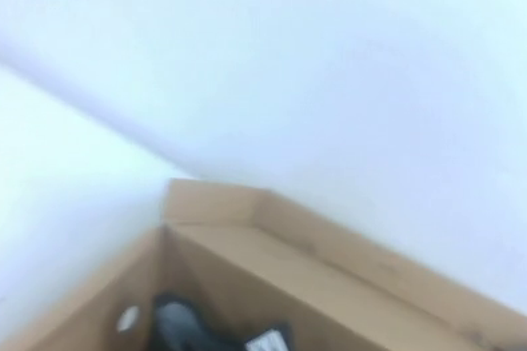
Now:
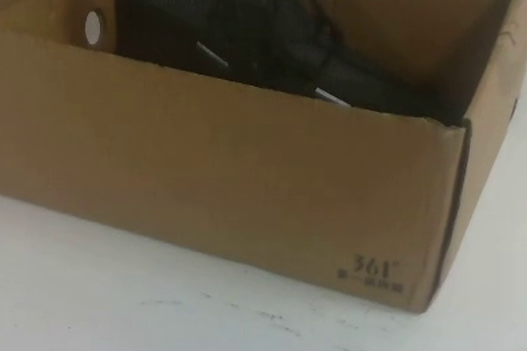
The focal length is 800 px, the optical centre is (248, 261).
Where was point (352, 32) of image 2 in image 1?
out of view
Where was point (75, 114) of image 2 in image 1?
out of view
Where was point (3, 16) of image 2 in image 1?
out of view
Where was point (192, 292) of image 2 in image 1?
out of view
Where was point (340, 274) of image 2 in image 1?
out of view
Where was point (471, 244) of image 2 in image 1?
out of view
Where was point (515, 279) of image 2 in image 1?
out of view
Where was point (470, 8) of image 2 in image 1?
out of view
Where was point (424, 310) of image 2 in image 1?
out of view
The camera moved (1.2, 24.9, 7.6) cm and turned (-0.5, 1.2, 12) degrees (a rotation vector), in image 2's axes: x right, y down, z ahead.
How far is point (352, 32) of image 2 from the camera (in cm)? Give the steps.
In image 1: out of view, so can't triangulate
Depth: about 56.6 cm
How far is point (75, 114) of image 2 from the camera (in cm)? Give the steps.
In image 1: out of view, so can't triangulate
Depth: about 44.2 cm
